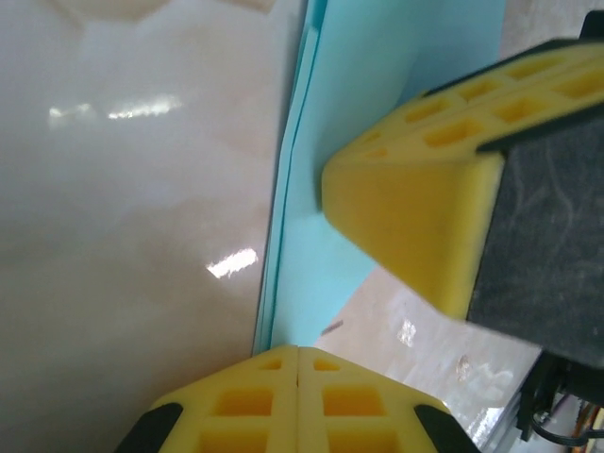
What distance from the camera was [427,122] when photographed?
0.081 m

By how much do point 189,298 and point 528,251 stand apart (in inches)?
2.44

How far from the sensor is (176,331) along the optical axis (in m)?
0.074

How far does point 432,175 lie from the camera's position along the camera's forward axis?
6.1 centimetres

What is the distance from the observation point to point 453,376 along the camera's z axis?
0.190 m

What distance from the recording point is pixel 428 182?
62 millimetres

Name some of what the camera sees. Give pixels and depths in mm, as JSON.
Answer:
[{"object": "paper", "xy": [326, 113], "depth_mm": 88}]

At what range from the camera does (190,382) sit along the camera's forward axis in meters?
0.079

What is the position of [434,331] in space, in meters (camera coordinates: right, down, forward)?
(0.060, 0.044, 0.161)

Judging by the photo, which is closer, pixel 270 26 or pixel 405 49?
pixel 270 26

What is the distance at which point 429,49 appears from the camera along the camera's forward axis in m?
0.110

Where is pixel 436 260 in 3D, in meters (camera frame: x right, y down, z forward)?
(0.025, 0.005, 0.066)

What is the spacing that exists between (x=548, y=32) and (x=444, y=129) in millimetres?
156

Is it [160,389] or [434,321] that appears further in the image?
[434,321]

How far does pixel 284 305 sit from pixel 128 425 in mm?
41

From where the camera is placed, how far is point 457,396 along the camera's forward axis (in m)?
0.203

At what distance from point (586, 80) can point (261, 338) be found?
8.3 cm

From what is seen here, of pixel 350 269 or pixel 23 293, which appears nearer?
pixel 23 293
